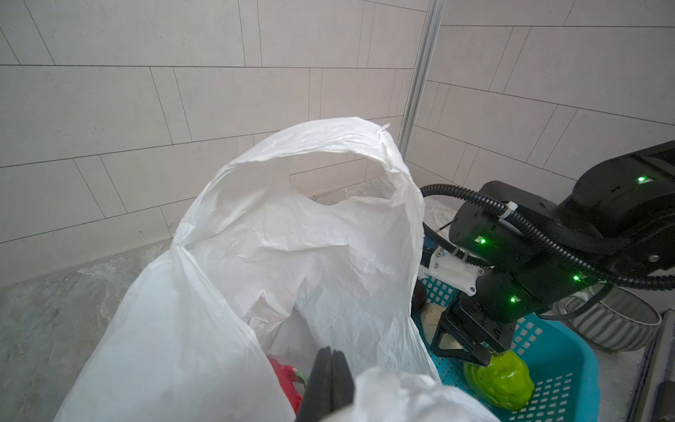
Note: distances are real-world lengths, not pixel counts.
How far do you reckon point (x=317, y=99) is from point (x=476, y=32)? 45.7 cm
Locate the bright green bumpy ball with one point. (x=500, y=380)
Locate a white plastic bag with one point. (x=292, y=237)
